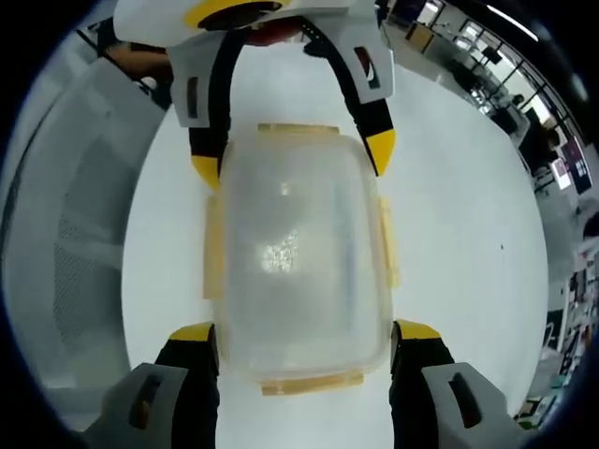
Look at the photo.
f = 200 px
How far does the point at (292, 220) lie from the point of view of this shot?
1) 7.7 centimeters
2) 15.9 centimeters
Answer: 2
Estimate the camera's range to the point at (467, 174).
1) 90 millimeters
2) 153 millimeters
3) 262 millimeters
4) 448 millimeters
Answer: 3
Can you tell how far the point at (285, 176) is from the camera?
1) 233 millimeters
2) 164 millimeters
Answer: 2
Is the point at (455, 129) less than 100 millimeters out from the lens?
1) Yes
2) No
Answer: 2
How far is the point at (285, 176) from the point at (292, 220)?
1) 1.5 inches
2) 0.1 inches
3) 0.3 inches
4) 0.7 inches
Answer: 1
